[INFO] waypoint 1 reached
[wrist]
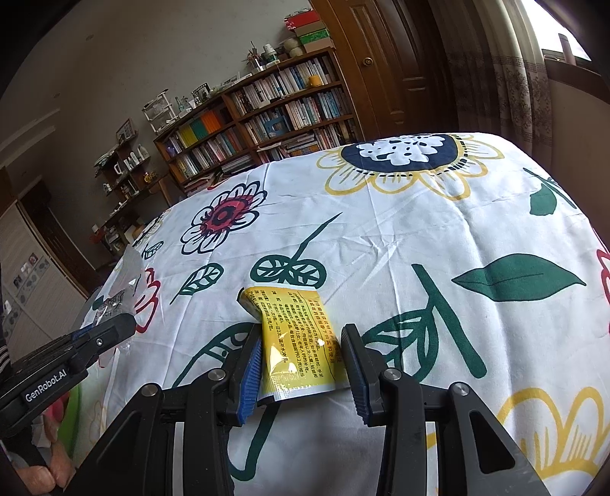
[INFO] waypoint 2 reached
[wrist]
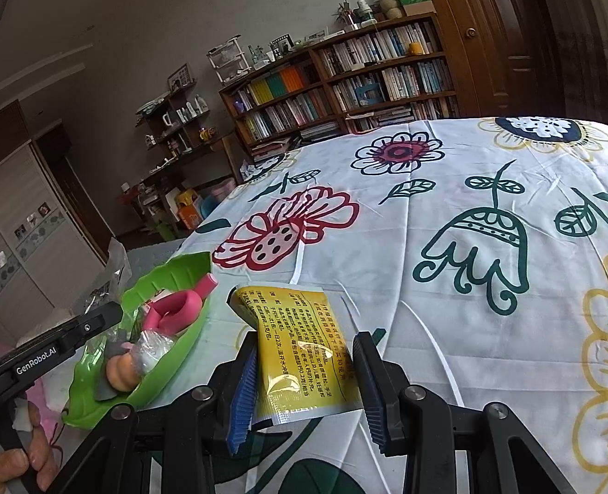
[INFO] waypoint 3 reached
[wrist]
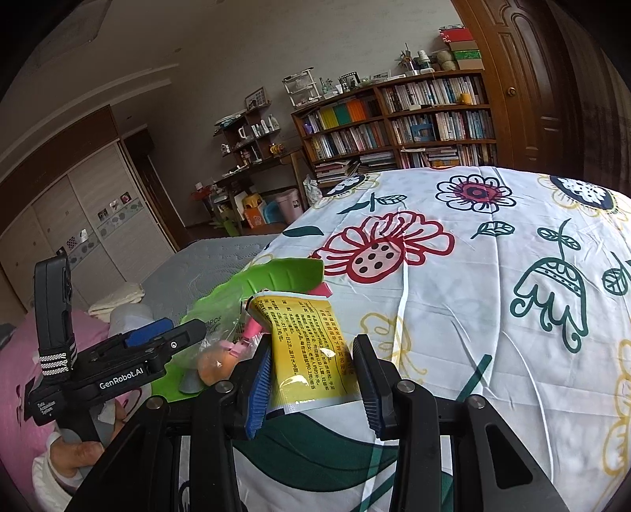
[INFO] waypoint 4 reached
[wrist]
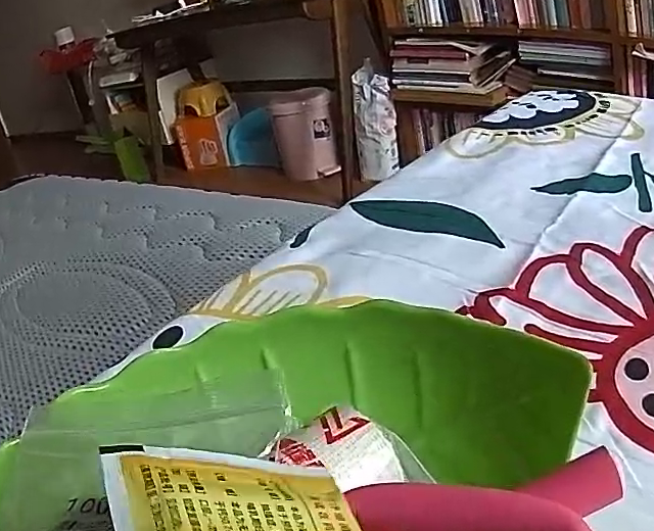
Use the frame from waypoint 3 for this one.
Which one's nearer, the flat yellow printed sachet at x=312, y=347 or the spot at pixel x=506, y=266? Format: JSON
{"result": "flat yellow printed sachet at x=312, y=347"}
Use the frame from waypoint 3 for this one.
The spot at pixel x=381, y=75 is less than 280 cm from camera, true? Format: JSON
{"result": true}
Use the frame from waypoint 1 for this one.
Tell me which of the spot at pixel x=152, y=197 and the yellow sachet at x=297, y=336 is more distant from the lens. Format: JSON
{"result": "spot at pixel x=152, y=197"}
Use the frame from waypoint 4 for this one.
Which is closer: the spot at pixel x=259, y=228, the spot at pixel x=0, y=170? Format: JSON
{"result": "spot at pixel x=259, y=228"}
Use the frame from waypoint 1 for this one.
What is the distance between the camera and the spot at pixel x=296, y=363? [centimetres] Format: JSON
{"result_cm": 10}
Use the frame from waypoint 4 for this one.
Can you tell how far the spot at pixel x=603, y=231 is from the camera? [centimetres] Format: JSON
{"result_cm": 31}
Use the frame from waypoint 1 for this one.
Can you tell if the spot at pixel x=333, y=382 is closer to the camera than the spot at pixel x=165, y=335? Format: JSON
{"result": true}
